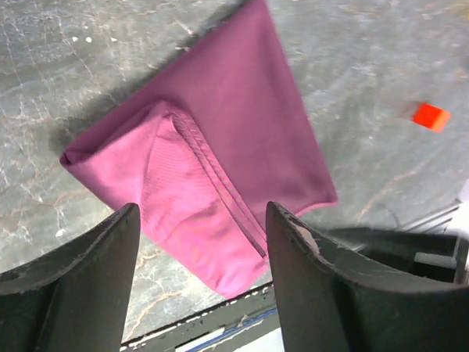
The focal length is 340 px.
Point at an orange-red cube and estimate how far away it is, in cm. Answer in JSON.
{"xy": [431, 116], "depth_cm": 40.0}
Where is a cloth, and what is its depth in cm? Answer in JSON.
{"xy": [201, 152], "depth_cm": 22.9}
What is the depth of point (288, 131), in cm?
28.9
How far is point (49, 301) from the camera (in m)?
0.061
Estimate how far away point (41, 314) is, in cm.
5.8
